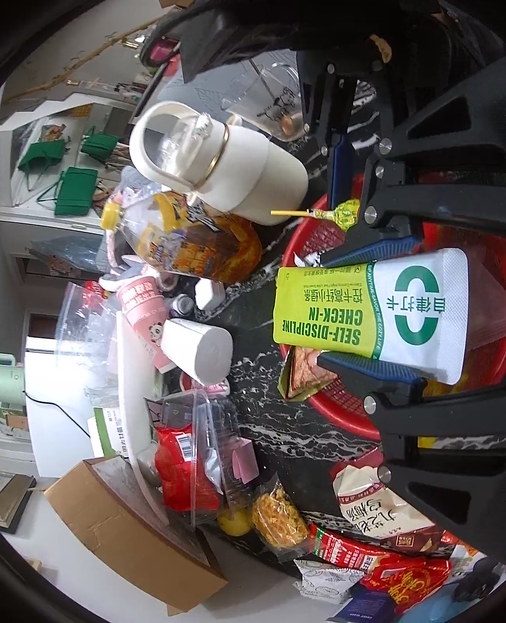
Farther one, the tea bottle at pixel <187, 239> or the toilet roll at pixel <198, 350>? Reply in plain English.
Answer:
Looking at the tea bottle at pixel <187, 239> and the toilet roll at pixel <198, 350>, the one further back is the toilet roll.
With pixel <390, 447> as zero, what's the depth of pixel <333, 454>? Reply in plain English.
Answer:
Relative to pixel <390, 447>, pixel <333, 454> is further back by 13.3 cm.
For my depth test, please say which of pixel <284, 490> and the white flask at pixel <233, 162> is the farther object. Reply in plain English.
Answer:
Of pixel <284, 490> and the white flask at pixel <233, 162>, the more remote from the camera is pixel <284, 490>.
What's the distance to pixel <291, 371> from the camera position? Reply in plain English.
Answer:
The range from the camera to pixel <291, 371> is 15.7 cm.
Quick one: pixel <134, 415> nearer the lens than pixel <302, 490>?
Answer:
no
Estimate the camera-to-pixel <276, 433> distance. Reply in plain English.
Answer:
Looking through the camera, pixel <276, 433> is about 25.8 cm away.
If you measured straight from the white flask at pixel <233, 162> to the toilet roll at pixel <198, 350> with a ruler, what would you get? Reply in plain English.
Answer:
A straight line from the white flask at pixel <233, 162> to the toilet roll at pixel <198, 350> would be 22.2 cm long.
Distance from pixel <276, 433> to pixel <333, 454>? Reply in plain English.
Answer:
The actual distance between pixel <333, 454> and pixel <276, 433> is close to 8.0 cm.
